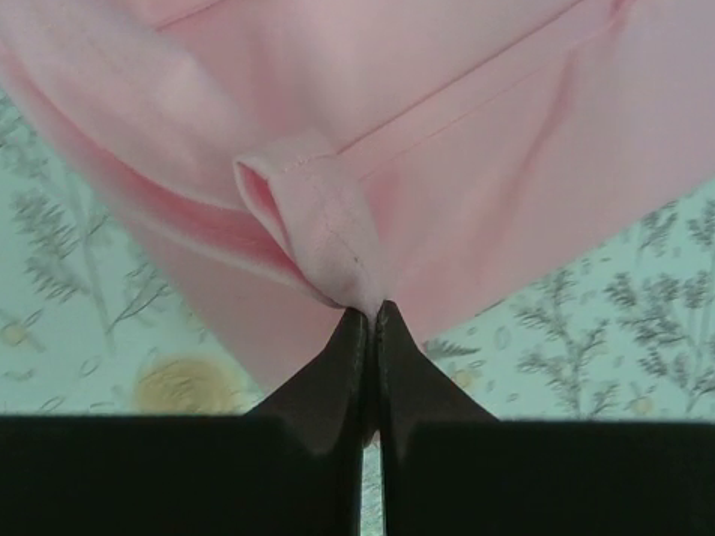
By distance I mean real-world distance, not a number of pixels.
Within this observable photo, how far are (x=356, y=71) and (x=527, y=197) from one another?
92mm

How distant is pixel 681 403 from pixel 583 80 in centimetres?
16.5

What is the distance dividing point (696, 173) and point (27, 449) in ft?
0.95

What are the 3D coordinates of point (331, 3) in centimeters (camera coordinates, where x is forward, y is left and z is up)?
(23.2, 1.1, 10.6)

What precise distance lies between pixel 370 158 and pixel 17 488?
0.22 metres

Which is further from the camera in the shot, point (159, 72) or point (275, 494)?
point (159, 72)

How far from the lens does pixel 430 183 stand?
9.82 inches

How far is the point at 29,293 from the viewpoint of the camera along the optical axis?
0.25 m

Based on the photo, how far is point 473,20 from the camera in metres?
0.24

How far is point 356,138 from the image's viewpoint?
24.4 cm

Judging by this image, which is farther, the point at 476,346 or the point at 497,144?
the point at 476,346

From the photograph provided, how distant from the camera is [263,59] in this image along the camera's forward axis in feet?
0.77

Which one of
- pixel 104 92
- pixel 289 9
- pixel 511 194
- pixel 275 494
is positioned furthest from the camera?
pixel 511 194

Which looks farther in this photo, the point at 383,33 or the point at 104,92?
the point at 383,33

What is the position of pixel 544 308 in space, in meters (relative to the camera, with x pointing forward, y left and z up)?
(0.269, -0.086, -0.019)

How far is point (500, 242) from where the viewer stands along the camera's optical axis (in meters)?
0.26

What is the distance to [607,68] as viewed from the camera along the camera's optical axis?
0.811 ft

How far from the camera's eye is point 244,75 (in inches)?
9.25

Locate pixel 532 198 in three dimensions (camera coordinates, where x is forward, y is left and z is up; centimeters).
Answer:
(25.7, -7.7, 3.1)

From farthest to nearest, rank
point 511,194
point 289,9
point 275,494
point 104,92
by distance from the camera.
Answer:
1. point 511,194
2. point 289,9
3. point 104,92
4. point 275,494

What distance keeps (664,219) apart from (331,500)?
261 millimetres

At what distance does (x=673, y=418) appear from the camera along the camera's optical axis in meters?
0.29

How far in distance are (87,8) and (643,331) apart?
10.32 inches
